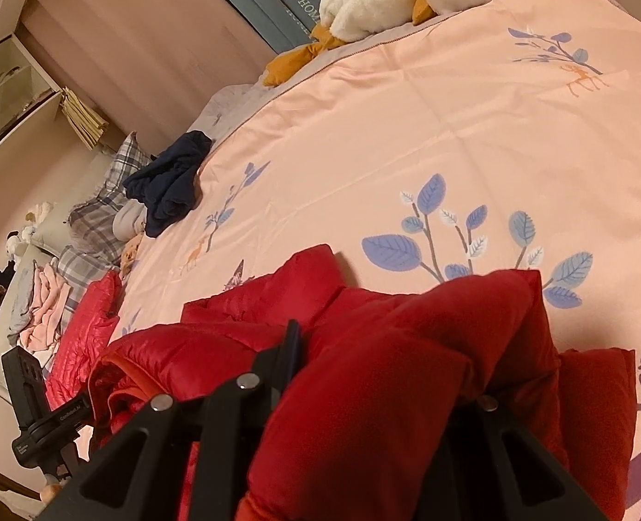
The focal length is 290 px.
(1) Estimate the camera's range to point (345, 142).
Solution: Around 35.9 cm.
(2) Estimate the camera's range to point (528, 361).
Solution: Around 8.1 cm.
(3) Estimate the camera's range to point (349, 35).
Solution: Around 48.8 cm.
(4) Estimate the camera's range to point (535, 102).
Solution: Around 18.1 cm.
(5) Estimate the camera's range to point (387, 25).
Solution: Around 45.5 cm.
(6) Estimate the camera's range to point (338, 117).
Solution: Around 42.7 cm.
